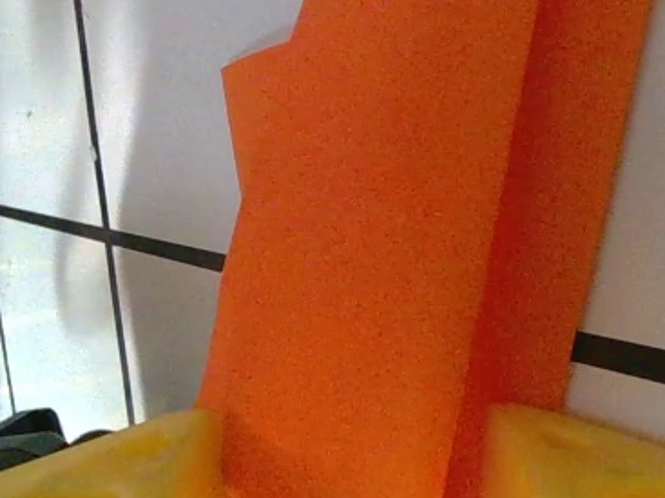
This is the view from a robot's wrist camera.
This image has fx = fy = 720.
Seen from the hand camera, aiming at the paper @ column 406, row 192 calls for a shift up.
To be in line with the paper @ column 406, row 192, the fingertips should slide 6 mm to the right.
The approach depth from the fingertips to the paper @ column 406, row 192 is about 5 mm.
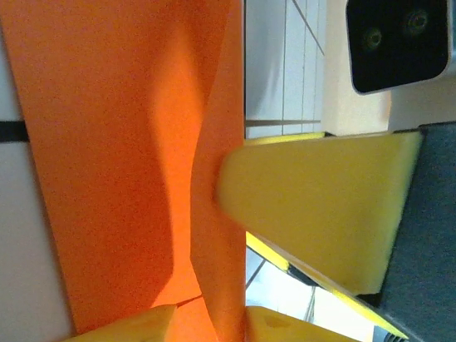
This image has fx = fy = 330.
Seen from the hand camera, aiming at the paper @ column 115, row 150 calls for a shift up.
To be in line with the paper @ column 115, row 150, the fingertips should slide 25 mm to the left.
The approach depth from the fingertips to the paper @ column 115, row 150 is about 13 mm.
